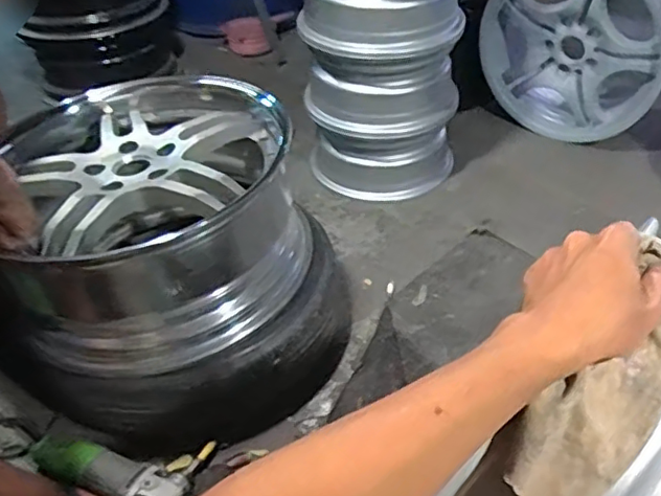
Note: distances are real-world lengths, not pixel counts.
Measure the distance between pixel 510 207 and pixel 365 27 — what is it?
0.50 m

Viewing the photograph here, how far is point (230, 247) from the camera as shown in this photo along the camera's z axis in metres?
0.91

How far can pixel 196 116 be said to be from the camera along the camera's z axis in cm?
107.8

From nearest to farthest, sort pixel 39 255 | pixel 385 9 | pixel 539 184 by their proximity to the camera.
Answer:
pixel 39 255 → pixel 385 9 → pixel 539 184

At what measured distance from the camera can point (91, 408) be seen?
1.01 meters

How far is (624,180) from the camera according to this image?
1.44 meters

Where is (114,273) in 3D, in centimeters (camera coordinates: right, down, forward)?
(-27.9, 3.3, 83.0)

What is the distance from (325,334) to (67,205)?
0.44 m

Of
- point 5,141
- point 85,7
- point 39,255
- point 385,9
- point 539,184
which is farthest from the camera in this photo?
point 85,7

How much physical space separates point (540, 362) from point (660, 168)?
134.3 centimetres

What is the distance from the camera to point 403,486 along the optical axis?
0.31 metres

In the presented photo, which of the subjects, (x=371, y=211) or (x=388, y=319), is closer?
(x=388, y=319)

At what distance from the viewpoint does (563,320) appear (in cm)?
34.8

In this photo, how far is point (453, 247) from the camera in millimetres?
1292

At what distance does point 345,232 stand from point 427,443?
1073mm

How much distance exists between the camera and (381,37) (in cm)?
131.5

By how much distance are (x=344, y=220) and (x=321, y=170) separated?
0.20m

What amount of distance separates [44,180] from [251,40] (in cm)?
137.2

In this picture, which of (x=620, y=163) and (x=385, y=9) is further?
(x=620, y=163)

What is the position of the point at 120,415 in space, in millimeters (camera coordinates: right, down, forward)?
(-324, 261, 994)

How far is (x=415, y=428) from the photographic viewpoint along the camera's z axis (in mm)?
321

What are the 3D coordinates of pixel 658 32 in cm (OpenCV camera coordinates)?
(72.1, -47.3, 132.7)

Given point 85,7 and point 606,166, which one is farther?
point 85,7
